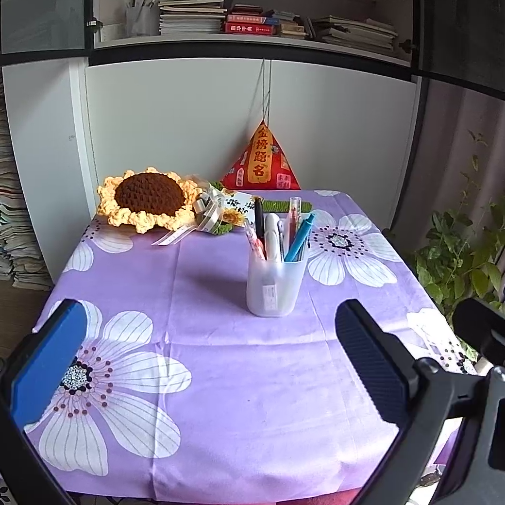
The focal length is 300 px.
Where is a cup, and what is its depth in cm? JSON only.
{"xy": [274, 284], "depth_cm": 34.0}
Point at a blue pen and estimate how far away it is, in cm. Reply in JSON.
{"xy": [300, 238], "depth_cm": 33.2}
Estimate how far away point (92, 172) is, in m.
0.851
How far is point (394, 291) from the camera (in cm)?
39.5
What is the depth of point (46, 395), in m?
0.070
